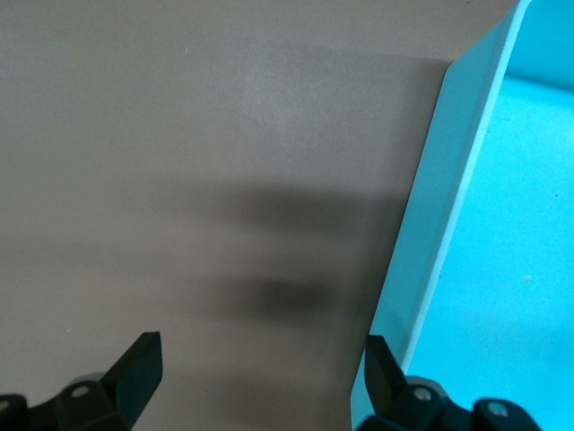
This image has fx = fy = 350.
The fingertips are 12.8 cm off the work surface.
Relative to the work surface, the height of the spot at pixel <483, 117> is 10.0 cm.
